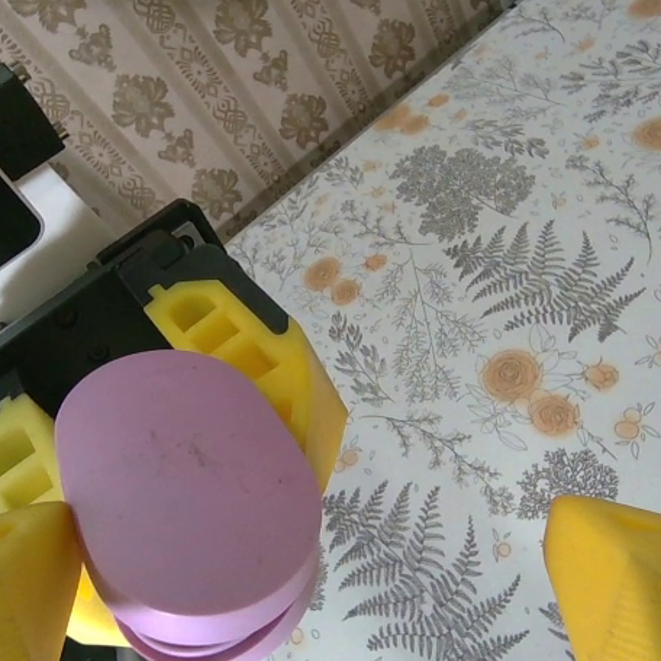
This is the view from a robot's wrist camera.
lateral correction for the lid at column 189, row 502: Left.
